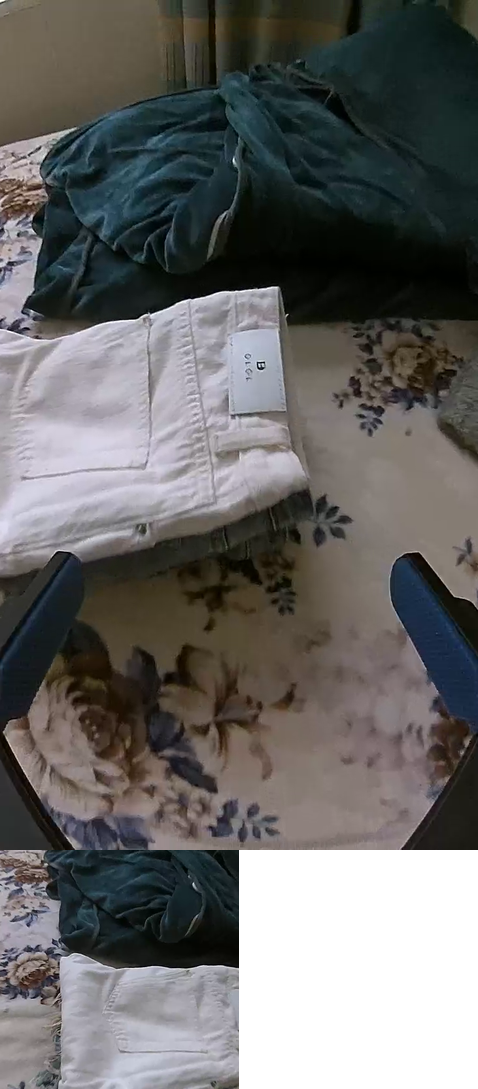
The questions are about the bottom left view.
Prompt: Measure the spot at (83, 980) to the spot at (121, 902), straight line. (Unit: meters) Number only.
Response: 0.303

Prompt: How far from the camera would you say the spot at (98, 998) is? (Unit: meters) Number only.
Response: 0.343

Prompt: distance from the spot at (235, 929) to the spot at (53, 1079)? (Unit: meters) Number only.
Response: 0.532

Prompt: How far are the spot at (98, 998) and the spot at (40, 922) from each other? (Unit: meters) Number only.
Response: 0.367

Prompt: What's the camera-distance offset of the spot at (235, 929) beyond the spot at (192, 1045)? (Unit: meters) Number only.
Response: 0.249

